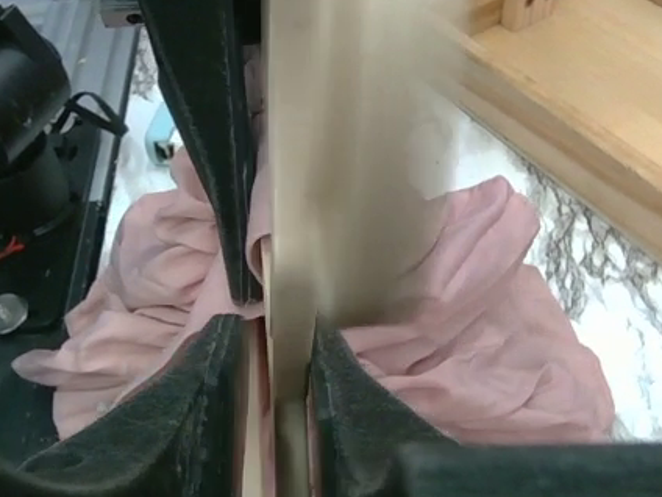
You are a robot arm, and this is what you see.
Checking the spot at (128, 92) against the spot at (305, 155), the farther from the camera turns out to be the spot at (128, 92).
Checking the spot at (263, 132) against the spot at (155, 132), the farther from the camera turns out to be the spot at (155, 132).
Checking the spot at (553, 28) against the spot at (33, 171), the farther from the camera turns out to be the spot at (553, 28).
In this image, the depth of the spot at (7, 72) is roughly thirty-seven centimetres.
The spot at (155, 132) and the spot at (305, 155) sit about thirty-seven centimetres from each other.
